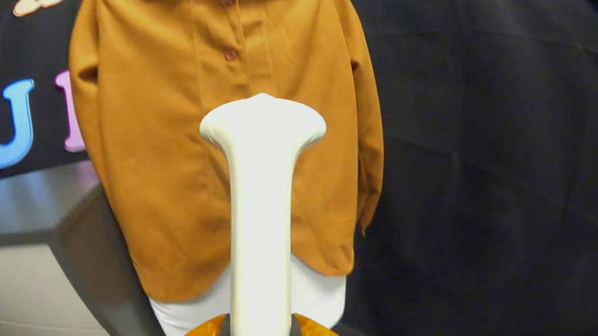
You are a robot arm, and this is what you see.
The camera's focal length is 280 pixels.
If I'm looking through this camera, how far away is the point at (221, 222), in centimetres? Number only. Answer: 36.8
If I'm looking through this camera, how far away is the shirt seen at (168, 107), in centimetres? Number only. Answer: 32.2
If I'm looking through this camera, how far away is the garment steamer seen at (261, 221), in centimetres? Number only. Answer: 13.1
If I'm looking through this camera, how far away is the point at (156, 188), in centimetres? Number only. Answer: 32.1
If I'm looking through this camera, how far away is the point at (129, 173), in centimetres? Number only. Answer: 30.4
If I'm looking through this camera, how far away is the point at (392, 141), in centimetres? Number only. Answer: 83.2
